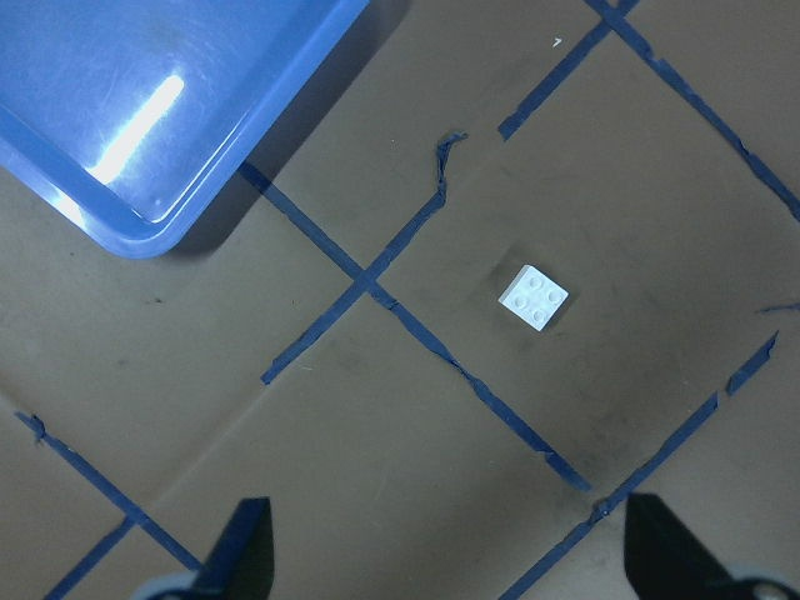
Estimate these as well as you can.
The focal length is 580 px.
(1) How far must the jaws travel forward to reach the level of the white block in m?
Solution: That'd be 0.222 m.
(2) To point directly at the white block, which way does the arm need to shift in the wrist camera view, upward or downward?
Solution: Shift up.
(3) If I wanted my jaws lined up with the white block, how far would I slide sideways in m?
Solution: Looks like 0.073 m to the right.
